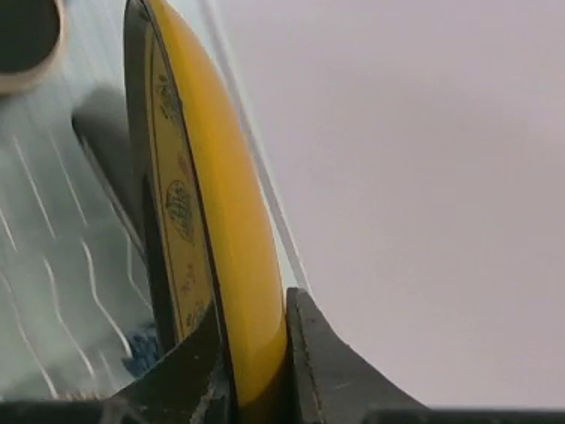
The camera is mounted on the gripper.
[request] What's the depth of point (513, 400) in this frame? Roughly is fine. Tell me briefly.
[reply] It's roughly 61 centimeters from the lens.
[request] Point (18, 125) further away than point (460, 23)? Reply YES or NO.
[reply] NO.
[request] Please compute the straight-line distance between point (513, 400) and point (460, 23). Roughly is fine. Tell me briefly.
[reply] The distance is about 38 centimeters.
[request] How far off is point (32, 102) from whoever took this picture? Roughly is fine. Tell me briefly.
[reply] I'd estimate 43 centimeters.
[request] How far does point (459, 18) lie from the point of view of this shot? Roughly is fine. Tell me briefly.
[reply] 55 centimeters or so.
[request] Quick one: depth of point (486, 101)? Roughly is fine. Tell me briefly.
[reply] Around 55 centimeters.
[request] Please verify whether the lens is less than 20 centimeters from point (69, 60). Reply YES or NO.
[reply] NO.
